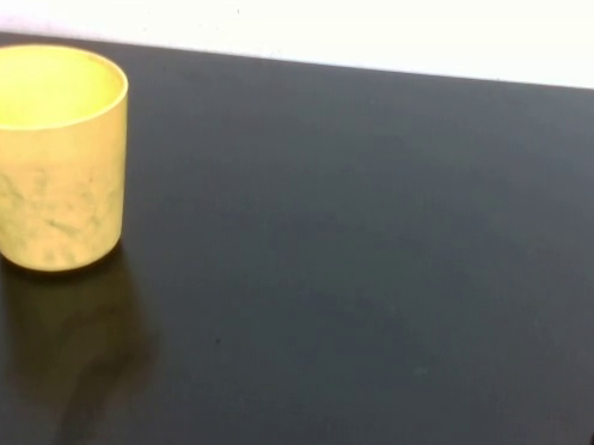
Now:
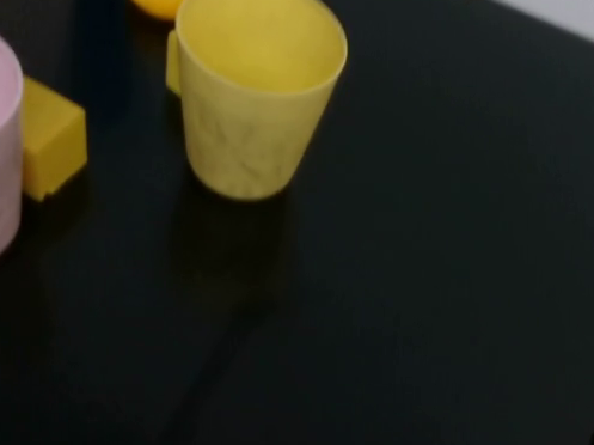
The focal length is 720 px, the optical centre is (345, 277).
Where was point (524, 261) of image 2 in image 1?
[385, 250]
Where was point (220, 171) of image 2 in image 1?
[31, 240]
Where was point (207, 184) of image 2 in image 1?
[24, 264]
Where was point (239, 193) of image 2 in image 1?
[61, 260]
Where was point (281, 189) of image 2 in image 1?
[111, 249]
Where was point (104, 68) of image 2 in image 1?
out of view
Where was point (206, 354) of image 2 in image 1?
[56, 423]
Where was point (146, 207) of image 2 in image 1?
out of view
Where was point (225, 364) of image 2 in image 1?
[81, 426]
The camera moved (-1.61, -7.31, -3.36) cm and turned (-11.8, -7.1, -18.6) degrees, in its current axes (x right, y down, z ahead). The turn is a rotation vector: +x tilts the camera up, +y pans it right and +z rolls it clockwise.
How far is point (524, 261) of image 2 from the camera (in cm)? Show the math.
In image 1: (385, 250)
Lens distortion: small
Corrected for the turn = (385, 250) rotated by (11.8, 7.1, 18.6) degrees = (508, 129)
Shift in y = 129 - 261 = -132 px
Pixels from centre = 129 - 277 = -148 px
Depth = (focal length * move down - pixels from centre * move ahead) / shift = (720 * (-7.31) - (-148) * (-3.36)) / (-132) = (-5263.2 - 497.28) / (-132) = -5760.48 / (-132) = 43.6 cm
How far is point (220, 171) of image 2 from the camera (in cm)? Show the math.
In image 1: (31, 240)
Lens distortion: small
Corrected for the turn = (31, 240) rotated by (11.8, 7.1, 18.6) degrees = (171, 9)
Shift in y = 9 - 171 = -162 px
Pixels from centre = 9 - 277 = -268 px
Depth = (focal length * move down - pixels from centre * move ahead) / shift = (720 * (-7.31) - (-268) * (-3.36)) / (-162) = (-5263.2 - 900.48) / (-162) = -6163.68 / (-162) = 38.0 cm
